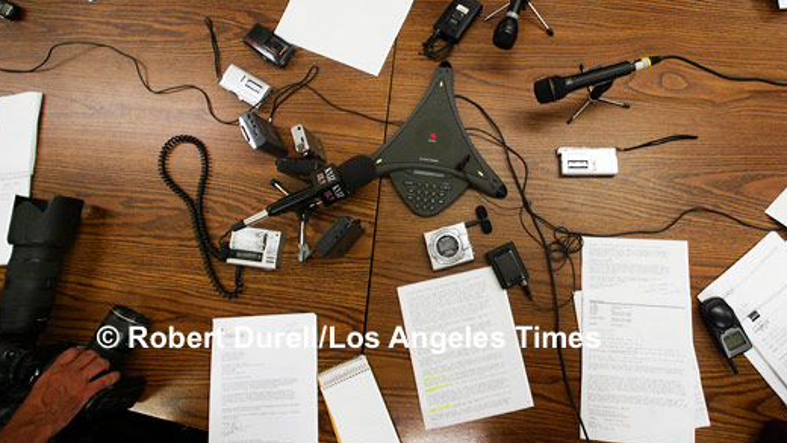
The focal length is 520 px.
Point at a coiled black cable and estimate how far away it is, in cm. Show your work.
Pixel: (199, 212)
Opposite edges: (174, 136), (227, 298)
Span in the image = √((227 - 174)² + (298 - 136)²) = 170 px
Actual span ≈ 33.0 cm
Distance from the camera = focal length · actual span / span in the image = 520 · 33.0 / 170 = 100.9 cm
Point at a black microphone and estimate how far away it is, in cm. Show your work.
Pixel: (321, 189)
Opposite edges: (232, 230), (373, 165)
Span in the image = √((373 - 232)² + (230 - 165)²) = 155 px
Actual span ≈ 27.2 cm
Distance from the camera = focal length · actual span / span in the image = 520 · 27.2 / 155 = 91.3 cm
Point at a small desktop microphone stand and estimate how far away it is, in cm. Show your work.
Pixel: (527, 6)
Opposite edges: (506, 2), (553, 29)
Span in the image = √((553 - 506)² + (29 - 2)²) = 54 px
Actual span ≈ 11.3 cm
Distance from the camera = focal length · actual span / span in the image = 520 · 11.3 / 54 = 108.8 cm
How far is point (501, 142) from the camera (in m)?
1.025
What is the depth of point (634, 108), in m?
1.036
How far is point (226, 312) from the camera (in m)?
0.979
